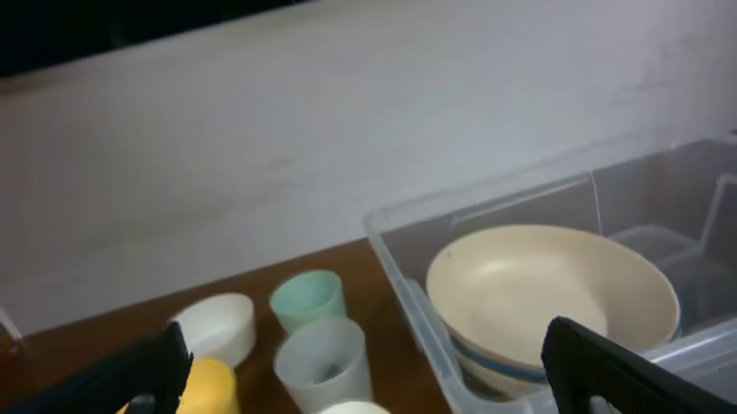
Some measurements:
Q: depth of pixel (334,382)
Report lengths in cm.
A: 28.1 centimeters or so.
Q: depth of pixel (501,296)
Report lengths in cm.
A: 40.1 centimeters or so.
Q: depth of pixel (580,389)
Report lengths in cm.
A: 8.2 centimeters or so.
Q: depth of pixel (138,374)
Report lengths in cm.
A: 7.5 centimeters or so.
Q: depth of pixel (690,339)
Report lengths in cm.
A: 18.5 centimeters or so.
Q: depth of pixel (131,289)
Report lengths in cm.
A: 63.5 centimeters or so.
